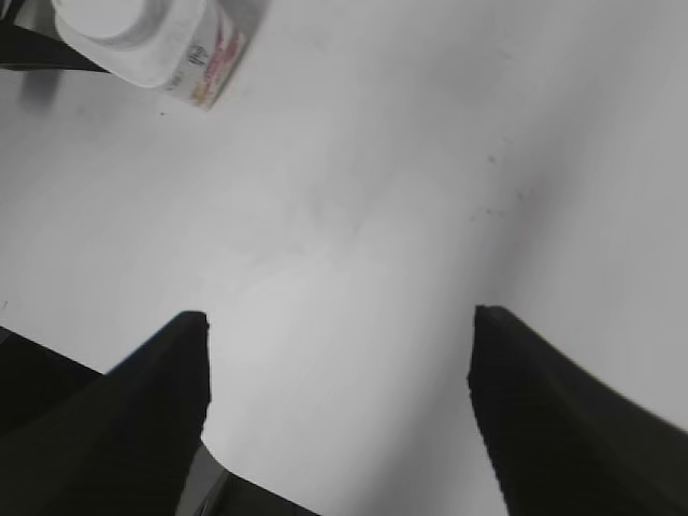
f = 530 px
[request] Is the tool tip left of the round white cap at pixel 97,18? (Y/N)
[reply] N
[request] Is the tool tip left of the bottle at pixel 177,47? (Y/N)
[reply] N
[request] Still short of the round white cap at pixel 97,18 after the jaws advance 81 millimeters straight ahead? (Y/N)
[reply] Y
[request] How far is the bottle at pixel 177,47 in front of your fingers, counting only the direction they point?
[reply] 15 centimeters
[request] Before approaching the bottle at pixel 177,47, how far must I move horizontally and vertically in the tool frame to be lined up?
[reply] left by 7 centimeters, up by 5 centimeters
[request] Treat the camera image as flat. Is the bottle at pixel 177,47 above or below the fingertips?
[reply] above
